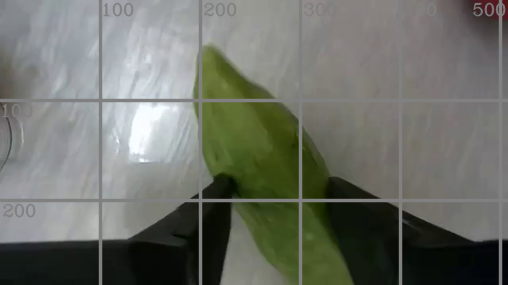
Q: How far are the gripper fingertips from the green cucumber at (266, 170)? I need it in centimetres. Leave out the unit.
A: 1.4
